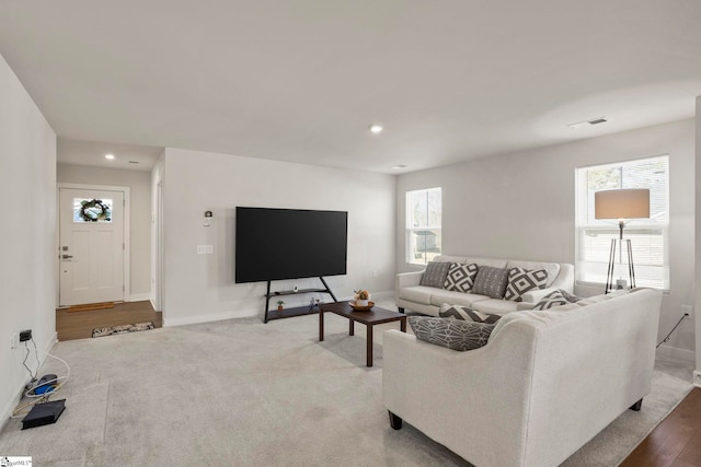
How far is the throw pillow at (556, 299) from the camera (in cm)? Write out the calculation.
Edges: (532, 309), (579, 298)
Actual span ≈ 31.6 cm
Span in the image = √((579 - 532)² + (309 - 298)²) = 48 px
Focal length ≈ 360 px
Depth = focal length · actual span / span in the image = 360 · 31.6 / 48 = 237.0 cm
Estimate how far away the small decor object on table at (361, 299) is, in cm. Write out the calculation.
Edges: (348, 303), (374, 303)
Actual span ≈ 29.5 cm
Span in the image = 374 - 348 = 26 px
Depth = focal length · actual span / span in the image = 360 · 29.5 / 26 = 408.5 cm
